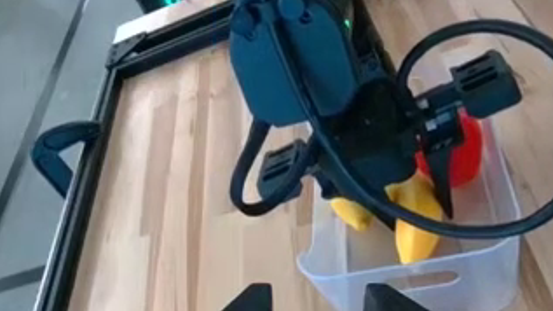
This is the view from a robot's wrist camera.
What's the depth to the surface at column 81, row 25 (millimetres)?
=> 3884
What's the depth to the surface at column 170, row 86 (millimetres)?
=> 789
What's the depth to the surface at column 86, row 285 (millimetres)?
=> 562
